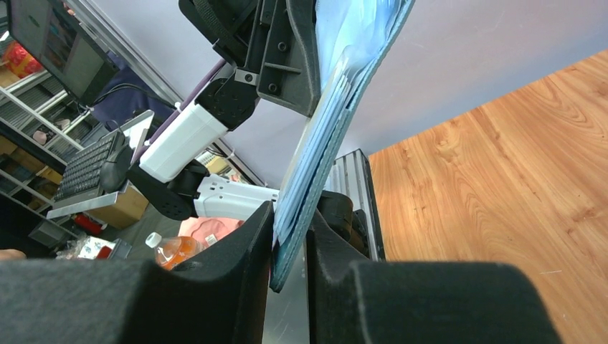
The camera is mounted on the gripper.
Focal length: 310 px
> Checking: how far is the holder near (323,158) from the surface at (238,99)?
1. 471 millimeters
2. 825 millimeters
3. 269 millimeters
3
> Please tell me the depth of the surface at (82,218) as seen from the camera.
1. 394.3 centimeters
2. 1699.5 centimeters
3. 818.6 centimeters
1
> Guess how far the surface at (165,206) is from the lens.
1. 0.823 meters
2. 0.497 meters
2
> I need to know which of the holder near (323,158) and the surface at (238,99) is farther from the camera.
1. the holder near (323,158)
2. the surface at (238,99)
2
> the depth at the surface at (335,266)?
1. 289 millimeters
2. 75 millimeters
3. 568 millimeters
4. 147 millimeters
2
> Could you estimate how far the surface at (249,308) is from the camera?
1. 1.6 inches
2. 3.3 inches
2
